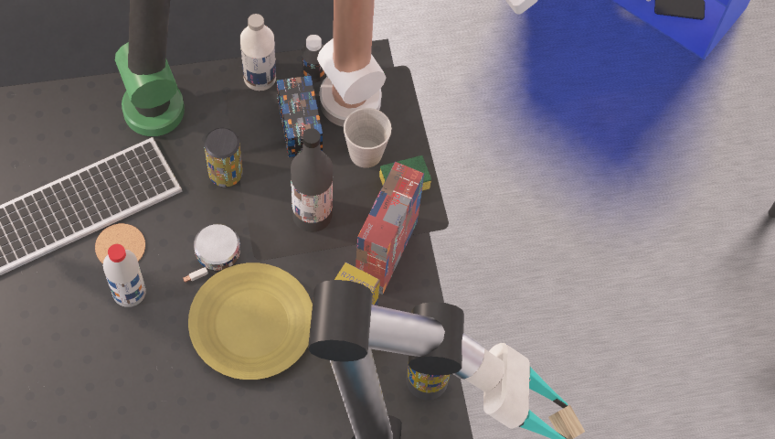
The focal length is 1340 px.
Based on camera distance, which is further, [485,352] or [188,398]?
[188,398]

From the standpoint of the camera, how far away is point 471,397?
333.8cm

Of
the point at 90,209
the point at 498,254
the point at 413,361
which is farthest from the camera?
the point at 498,254

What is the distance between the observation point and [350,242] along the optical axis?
8.370 feet

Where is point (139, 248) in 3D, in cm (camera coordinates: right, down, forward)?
(-46.7, 5.4, 252.2)

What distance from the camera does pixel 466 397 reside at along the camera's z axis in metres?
3.338

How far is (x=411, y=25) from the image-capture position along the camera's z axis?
150.68 inches

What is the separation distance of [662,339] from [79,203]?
1599mm

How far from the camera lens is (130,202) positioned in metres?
2.550

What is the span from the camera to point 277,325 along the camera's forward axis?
2.466 m

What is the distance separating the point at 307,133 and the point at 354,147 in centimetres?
25.0

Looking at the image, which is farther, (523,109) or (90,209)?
(523,109)

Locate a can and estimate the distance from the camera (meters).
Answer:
(223, 156), 2.485 meters

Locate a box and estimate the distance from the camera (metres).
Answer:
(389, 223), 2.349 metres

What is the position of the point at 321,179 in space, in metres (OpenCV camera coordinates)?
(-0.118, -0.071, 2.387)

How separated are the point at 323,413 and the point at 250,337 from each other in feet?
0.645

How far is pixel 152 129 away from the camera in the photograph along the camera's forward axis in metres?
2.606

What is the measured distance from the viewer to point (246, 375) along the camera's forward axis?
2.405 meters

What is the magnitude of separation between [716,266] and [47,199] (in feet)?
5.944
